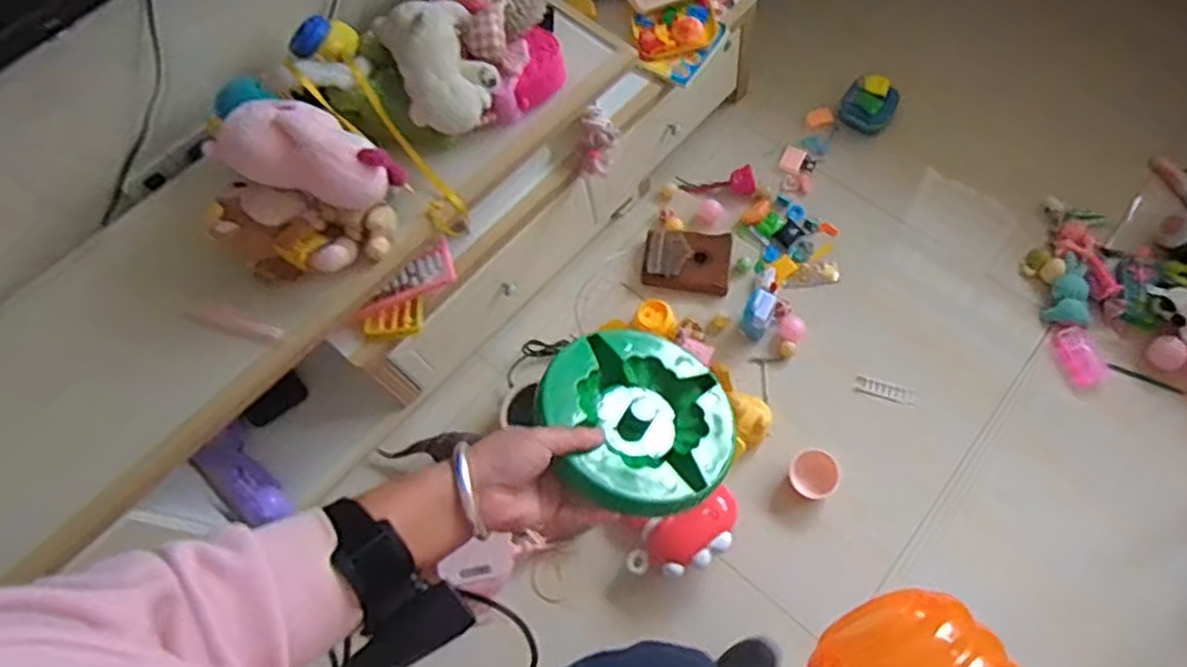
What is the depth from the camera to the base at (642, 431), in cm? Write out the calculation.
Opposite edges: (535, 421), (734, 421)
Real span across the view: about 15.8 cm
Span in pixels = 734 - 535 = 199 px
Focal length: about 720 px
Depth = focal length * real span / span in pixels = 720 * 15.8 / 199 = 57.2 cm
